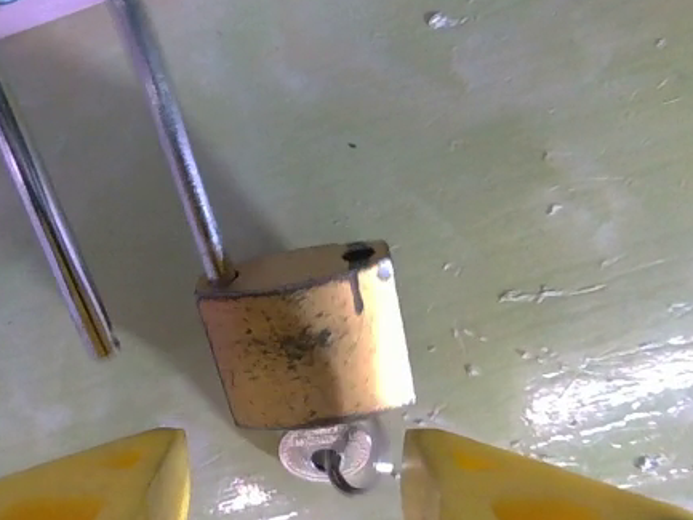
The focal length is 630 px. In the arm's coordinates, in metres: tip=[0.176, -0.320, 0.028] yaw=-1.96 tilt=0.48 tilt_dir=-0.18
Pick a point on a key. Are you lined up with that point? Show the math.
Key: pixel (330, 452)
Spot straight below the gripper: (294, 419)
Error right in the picture: about 0.005 m
Error up in the picture: about -0.011 m
Picture right, in the arm's axes = (cos(yaw), sin(yaw)) = (cos(-1.96), sin(-1.96)) = (-0.379, -0.925)
Picture up, in the arm's axes = (-sin(yaw), cos(yaw)) = (0.925, -0.379)
Move = error right * picture right + error up * picture up = 0.005 * (-0.379, -0.925) + (-0.011) * (0.925, -0.379) = (-0.012, 0.000) m
Goal = tip + move = (0.176, -0.320) + (-0.012, 0.000) = (0.164, -0.320) m
Distance to move = sqrt((-0.012)^2 + 0.000^2) = 0.012 m
Lined up (within 0.02 m)? 0.012 < 0.02, so yes
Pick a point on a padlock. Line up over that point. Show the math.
Padlock: pixel (304, 351)
Spot straight below the gripper: (294, 419)
Error right in the picture: about 0.002 m
Error up in the picture: about 0.012 m
Picture right, in the arm's axes = (cos(yaw), sin(yaw)) = (cos(-1.96), sin(-1.96)) = (-0.379, -0.925)
Picture up, in the arm's axes = (-sin(yaw), cos(yaw)) = (0.925, -0.379)
Move = error right * picture right + error up * picture up = 0.002 * (-0.379, -0.925) + 0.012 * (0.925, -0.379) = (0.010, -0.006) m
Goal = tip + move = (0.176, -0.320) + (0.010, -0.006) = (0.186, -0.326) m
Distance to move = sqrt(0.010^2 + (-0.006)^2) = 0.012 m
Lined up to begin with (within 0.02 m)? 0.012 < 0.02, so yes
